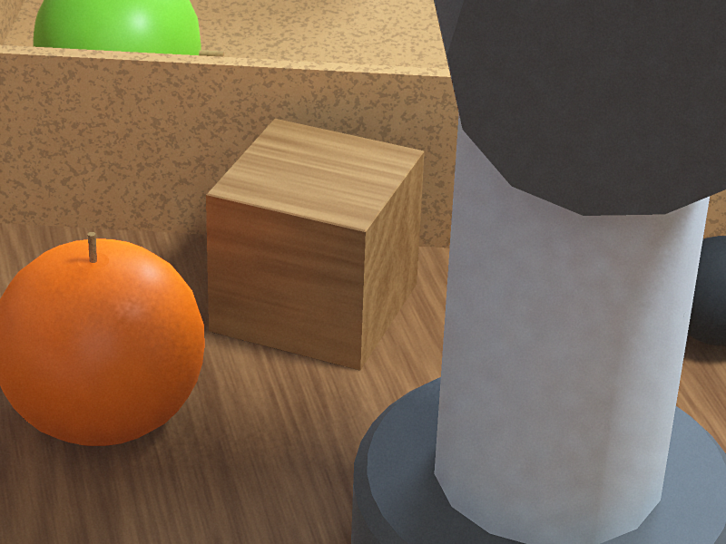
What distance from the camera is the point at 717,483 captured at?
534 millimetres

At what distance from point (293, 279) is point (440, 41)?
255mm

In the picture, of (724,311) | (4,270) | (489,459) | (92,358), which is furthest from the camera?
(4,270)

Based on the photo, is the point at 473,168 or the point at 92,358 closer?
the point at 473,168

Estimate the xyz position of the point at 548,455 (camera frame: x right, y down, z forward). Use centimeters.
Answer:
(5.1, 5.0, 49.0)

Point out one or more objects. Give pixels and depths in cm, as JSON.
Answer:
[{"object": "block", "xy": [314, 242], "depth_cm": 61.1}]

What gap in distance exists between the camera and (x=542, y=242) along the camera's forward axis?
455 millimetres

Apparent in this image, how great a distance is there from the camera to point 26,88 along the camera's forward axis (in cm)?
67.2

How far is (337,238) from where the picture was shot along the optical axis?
1.988ft

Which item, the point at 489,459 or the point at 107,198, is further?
the point at 107,198

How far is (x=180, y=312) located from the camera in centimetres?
57.3

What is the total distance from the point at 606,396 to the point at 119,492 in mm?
177

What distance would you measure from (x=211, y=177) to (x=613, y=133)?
296 millimetres

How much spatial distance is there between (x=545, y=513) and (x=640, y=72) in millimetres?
147

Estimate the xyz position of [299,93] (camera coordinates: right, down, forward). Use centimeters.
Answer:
(-2.3, -6.6, 66.7)

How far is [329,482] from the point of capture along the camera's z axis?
0.583 metres

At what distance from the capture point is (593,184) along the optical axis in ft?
1.393

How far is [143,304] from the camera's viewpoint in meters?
0.563
